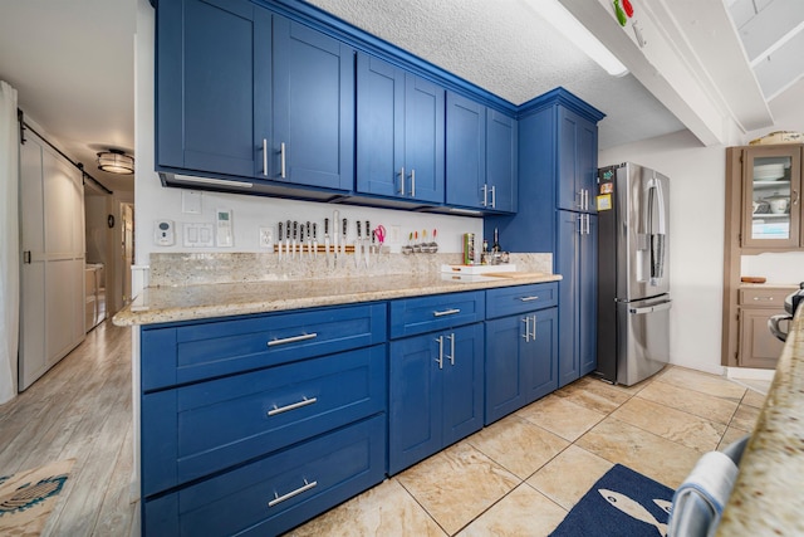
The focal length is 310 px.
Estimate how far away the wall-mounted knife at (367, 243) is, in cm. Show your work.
Edges: (368, 220), (366, 267)
Actual span across the view ~ 32.6 cm
Span in pixels = sqrt((368 - 366)**2 + (267 - 220)**2) = 47 px
Depth = focal length * actual span / span in pixels = 310 * 32.6 / 47 = 215.0 cm
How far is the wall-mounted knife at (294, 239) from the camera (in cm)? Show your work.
Edges: (295, 220), (293, 259)
Actual span across the view ~ 23.3 cm
Span in pixels = sqrt((295 - 293)**2 + (259 - 220)**2) = 39 px
Depth = focal length * actual span / span in pixels = 310 * 23.3 / 39 = 185.2 cm
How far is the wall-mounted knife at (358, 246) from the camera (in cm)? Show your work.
Edges: (359, 220), (357, 266)
Actual span across the view ~ 31.7 cm
Span in pixels = sqrt((359 - 357)**2 + (266 - 220)**2) = 46 px
Depth = focal length * actual span / span in pixels = 310 * 31.7 / 46 = 213.6 cm
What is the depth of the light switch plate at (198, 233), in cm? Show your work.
Edges: (182, 235), (214, 235)
Actual span across the view ~ 16.4 cm
Span in pixels = 214 - 182 = 32 px
Depth = focal length * actual span / span in pixels = 310 * 16.4 / 32 = 158.9 cm
